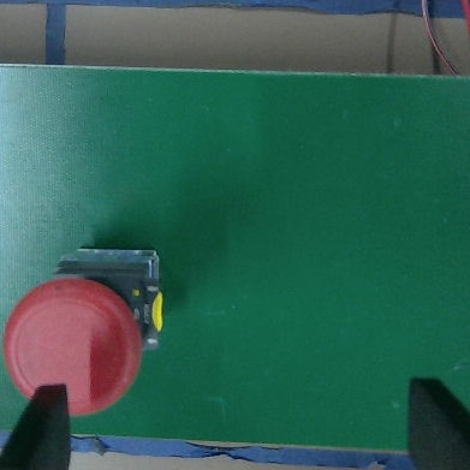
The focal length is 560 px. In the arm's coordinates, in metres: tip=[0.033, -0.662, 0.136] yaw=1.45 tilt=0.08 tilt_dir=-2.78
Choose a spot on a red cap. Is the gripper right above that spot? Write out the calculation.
Red cap: at (72, 334)
Where the gripper would land: (229, 328)
Error right in the picture ~ -0.046 m
Error up in the picture ~ 0.018 m
Picture right, in the arm's axes = (cos(yaw), sin(yaw)) = (cos(1.45), sin(1.45)) = (0.121, 0.993)
Picture up, in the arm's axes = (-sin(yaw), cos(yaw)) = (-0.993, 0.121)
Move = error right * picture right + error up * picture up = -0.046 * (0.121, 0.993) + 0.018 * (-0.993, 0.121) = (-0.023, -0.043) m
Goal = tip + move = (0.033, -0.662) + (-0.023, -0.043) = (0.010, -0.705) m
Length of the move = sqrt((-0.023)**2 + (-0.043)**2) = 0.049 m
Lined up (within 0.02 m)? 0.049 >= 0.02, so no
